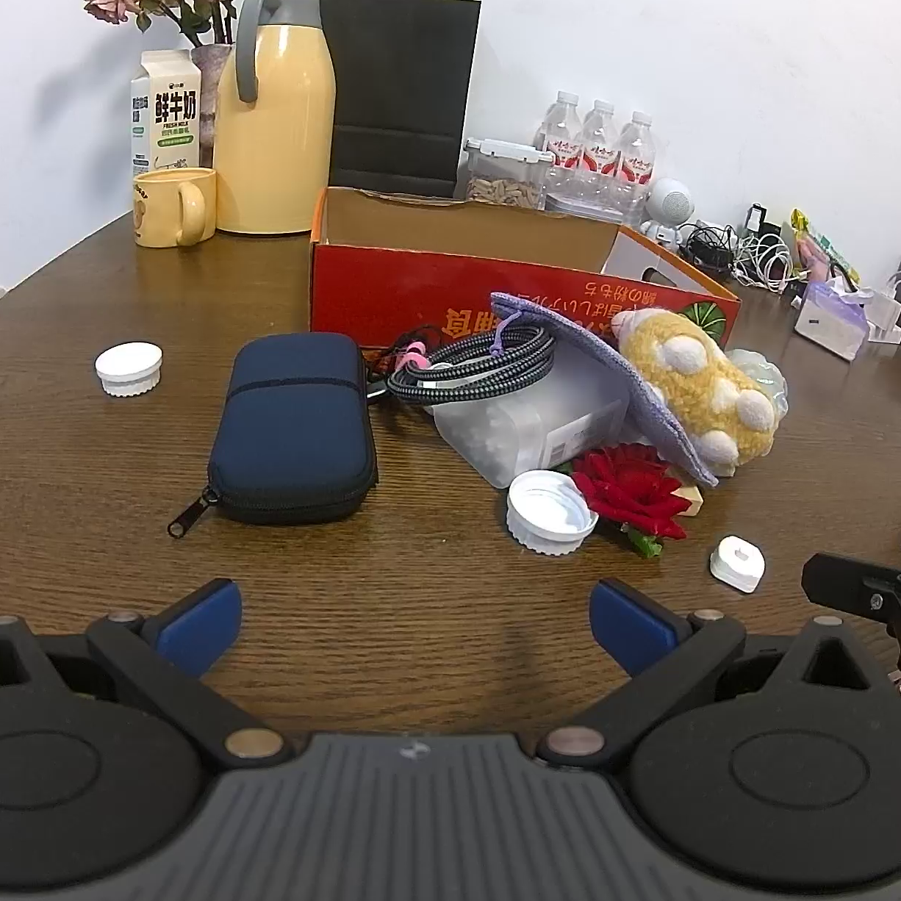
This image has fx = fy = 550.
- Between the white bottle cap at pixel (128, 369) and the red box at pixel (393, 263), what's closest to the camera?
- The white bottle cap
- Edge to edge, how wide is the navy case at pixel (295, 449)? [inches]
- 2.7 in
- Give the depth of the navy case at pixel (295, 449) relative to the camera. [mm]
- 224 mm
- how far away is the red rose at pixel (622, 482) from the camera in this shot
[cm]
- 22.8 cm
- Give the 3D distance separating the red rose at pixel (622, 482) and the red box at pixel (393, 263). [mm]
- 190 mm
